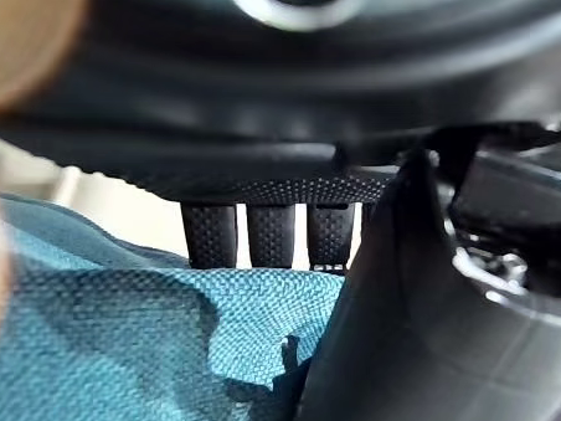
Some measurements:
> Compute the depth of point (147, 40) in camera coordinates.
(1) 6 cm
(2) 9 cm
1
> From point (10, 221), how far is point (514, 337)?
(1) 14 cm
(2) 40 cm
(3) 24 cm
(4) 66 cm
1
> Judging by depth only, is point (10, 221) nearer to the viewer than point (359, 27)?
(1) Yes
(2) No
2
> Seen from the camera, which is farther off, point (39, 357) or point (199, 121)?
(1) point (39, 357)
(2) point (199, 121)
1
> How far is point (147, 40) from point (359, 27)?
(1) 7 cm
(2) 3 cm
2
> Tell me the distance from the viewpoint to point (242, 58).
(1) 6 cm
(2) 1 cm
(3) 4 cm
(4) 2 cm
1
> Distance of point (199, 121) relative to point (39, 357)?
(1) 9 cm
(2) 5 cm
1
